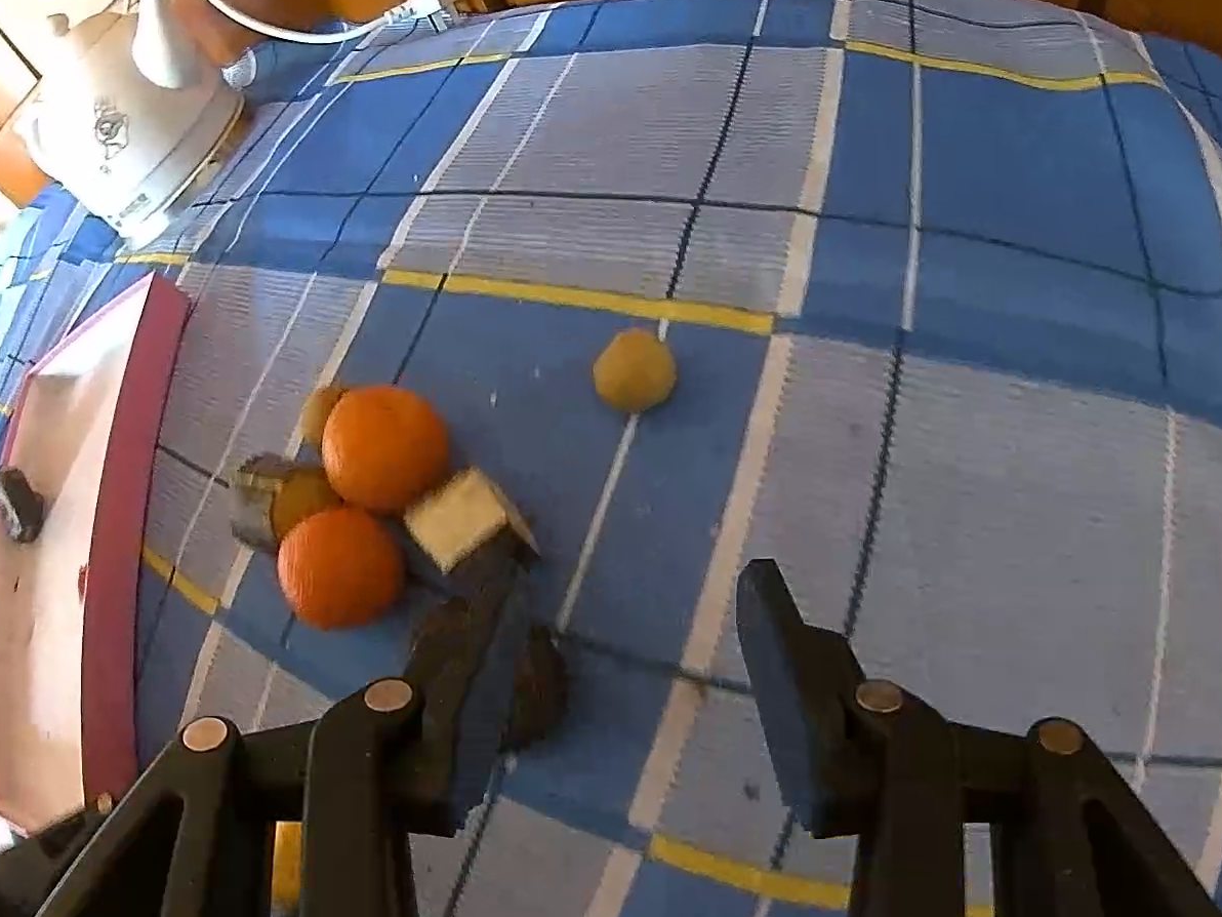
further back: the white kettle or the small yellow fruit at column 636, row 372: white kettle
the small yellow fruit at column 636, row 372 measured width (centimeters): 2.5
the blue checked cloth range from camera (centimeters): 16.5
